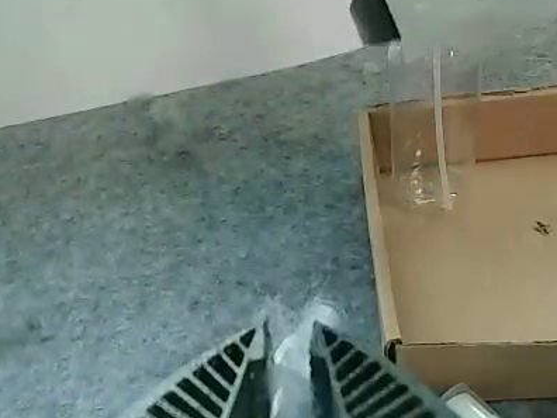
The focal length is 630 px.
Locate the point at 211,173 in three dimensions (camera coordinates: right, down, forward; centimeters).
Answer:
(-3.9, -2.1, 37.8)

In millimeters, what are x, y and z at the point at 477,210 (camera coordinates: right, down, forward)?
(101, 1, 322)

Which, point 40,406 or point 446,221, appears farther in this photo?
point 446,221

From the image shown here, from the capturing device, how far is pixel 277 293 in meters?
0.30

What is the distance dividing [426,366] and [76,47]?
0.32 metres

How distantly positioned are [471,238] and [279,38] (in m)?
0.21

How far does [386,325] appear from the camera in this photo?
0.23m

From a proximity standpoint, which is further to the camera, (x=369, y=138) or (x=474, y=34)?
(x=369, y=138)

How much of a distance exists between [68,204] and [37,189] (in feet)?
0.10

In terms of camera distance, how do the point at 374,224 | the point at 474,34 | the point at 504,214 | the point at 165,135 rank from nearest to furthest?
the point at 474,34
the point at 374,224
the point at 504,214
the point at 165,135

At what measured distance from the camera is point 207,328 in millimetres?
289

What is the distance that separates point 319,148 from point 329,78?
0.08 m

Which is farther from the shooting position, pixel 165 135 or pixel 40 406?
pixel 165 135

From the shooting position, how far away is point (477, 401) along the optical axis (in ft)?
0.74

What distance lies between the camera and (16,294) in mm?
322

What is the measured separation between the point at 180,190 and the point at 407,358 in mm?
188

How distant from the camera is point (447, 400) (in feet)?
0.75

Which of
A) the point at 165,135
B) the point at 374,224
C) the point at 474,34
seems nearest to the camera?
the point at 474,34

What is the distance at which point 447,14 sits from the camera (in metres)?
0.19

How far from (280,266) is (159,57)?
0.663 ft

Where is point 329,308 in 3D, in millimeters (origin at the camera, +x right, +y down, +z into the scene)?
(23, 46, 287)

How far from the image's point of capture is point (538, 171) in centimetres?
33.8

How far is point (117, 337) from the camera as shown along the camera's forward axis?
0.29 meters
